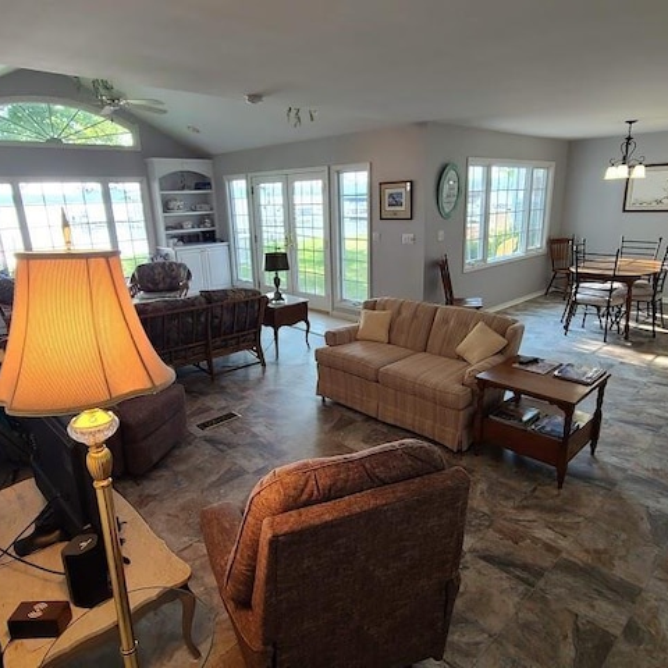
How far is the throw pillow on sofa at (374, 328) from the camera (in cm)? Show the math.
Edges: (376, 310), (371, 341)
Real size ≈ 28.1 cm
Apparent size = √((376 − 371)² + (341 − 310)²) = 31 px
Focal length ≈ 460 px
Depth = focal length × real size ÷ apparent size = 460 × 28.1 ÷ 31 = 417.0 cm
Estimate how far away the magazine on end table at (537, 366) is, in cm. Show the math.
Edges: (514, 361), (557, 369)
Real size ≈ 29.3 cm
Apparent size = √((557 − 514)² + (369 − 361)²) = 44 px
Depth = focal length × real size ÷ apparent size = 460 × 29.3 ÷ 44 = 306.3 cm
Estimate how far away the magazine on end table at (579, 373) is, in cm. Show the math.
Edges: (554, 370), (602, 377)
Real size ≈ 30.9 cm
Apparent size = √((602 − 554)² + (377 − 370)²) = 49 px
Depth = focal length × real size ÷ apparent size = 460 × 30.9 ÷ 49 = 290.1 cm
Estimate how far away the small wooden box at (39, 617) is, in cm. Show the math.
Edges: (7, 621), (71, 618)
Real size ≈ 18.3 cm
Apparent size = √((71 − 7)² + (621 − 618)²) = 64 px
Depth = focal length × real size ÷ apparent size = 460 × 18.3 ÷ 64 = 131.5 cm
